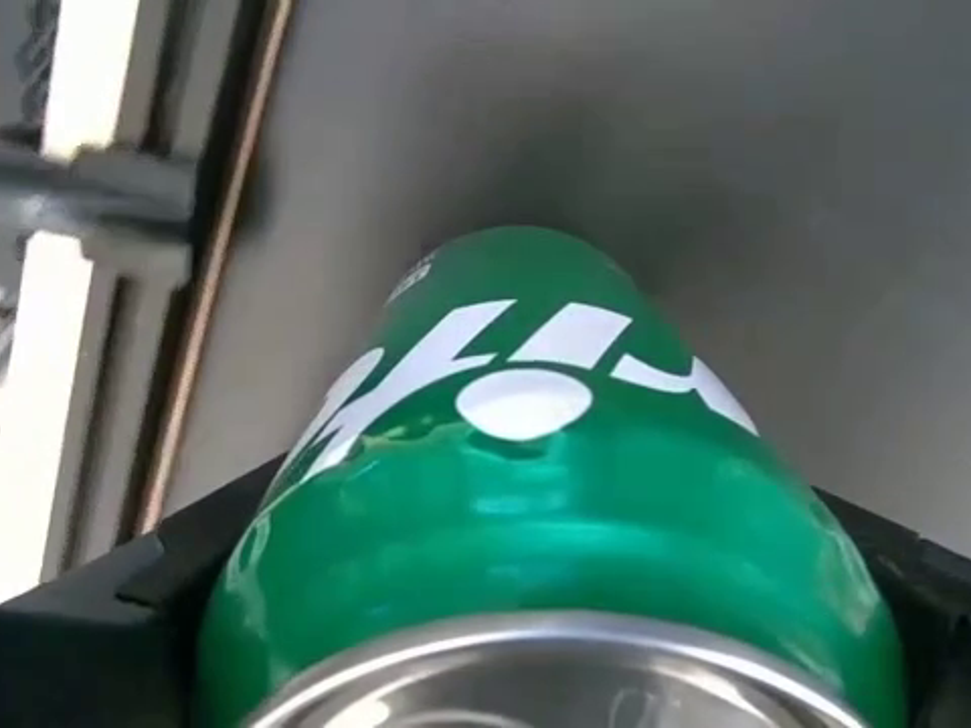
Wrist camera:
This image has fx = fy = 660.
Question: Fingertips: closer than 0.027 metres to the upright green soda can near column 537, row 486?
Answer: no

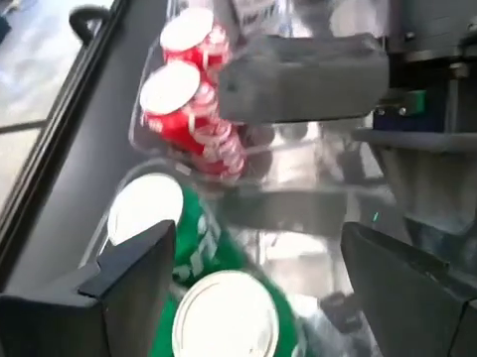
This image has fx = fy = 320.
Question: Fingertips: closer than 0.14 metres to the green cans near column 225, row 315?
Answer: yes

